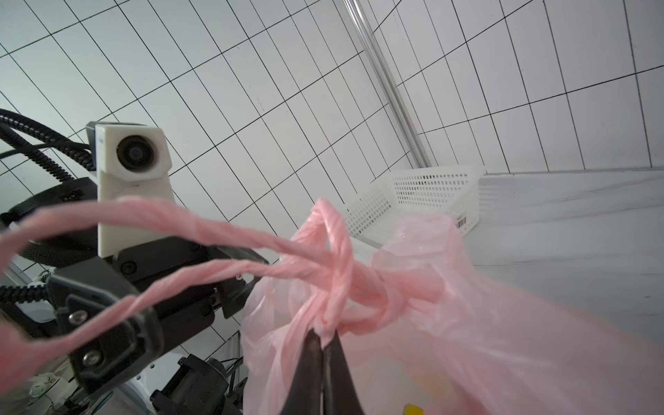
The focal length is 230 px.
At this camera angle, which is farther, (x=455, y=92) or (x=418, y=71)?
(x=418, y=71)

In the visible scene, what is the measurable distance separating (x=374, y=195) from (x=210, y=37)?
1.927ft

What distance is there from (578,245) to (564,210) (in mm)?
81

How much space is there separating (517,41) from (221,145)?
66.9 cm

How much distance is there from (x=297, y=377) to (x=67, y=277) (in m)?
0.119

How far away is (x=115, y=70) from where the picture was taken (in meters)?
0.528

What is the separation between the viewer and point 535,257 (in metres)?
0.344

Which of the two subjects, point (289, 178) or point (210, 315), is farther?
point (289, 178)

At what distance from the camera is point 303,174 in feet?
2.258

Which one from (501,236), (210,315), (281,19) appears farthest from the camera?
(281,19)

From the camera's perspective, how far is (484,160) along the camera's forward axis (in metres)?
0.628

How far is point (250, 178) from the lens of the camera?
63.8 centimetres

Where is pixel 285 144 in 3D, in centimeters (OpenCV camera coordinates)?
(-10.5, -16.8, 66.5)

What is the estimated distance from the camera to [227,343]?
641 millimetres

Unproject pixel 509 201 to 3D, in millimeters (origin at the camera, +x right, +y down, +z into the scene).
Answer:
(378, -11, 467)

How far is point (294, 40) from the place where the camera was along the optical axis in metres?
0.658

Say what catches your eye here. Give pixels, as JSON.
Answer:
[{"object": "loose knot", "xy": [341, 284]}]

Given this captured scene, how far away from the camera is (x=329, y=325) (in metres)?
0.078
